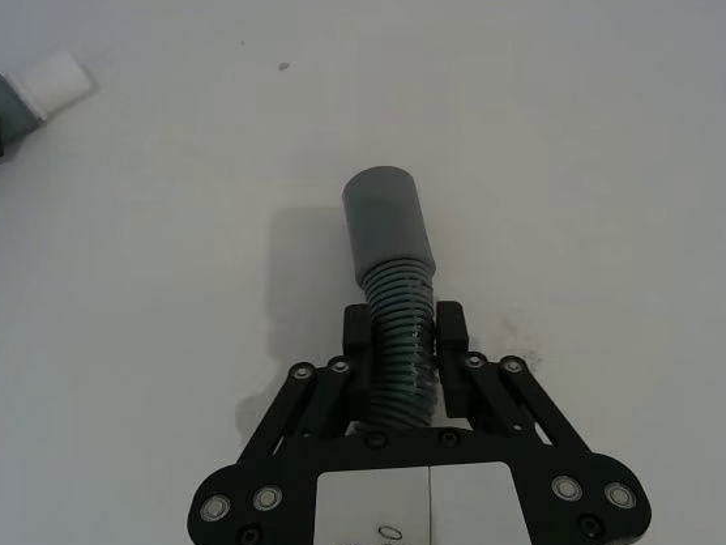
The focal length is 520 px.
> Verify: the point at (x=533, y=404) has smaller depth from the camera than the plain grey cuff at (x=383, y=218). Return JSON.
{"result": true}
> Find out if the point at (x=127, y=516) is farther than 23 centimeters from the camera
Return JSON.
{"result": false}
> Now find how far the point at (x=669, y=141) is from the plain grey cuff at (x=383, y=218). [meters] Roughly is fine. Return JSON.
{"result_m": 0.13}
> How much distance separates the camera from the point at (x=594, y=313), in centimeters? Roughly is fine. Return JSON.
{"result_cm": 18}
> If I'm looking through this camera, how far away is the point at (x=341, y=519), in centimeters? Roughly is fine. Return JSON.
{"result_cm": 10}
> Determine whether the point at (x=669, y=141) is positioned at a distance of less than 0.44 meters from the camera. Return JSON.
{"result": true}
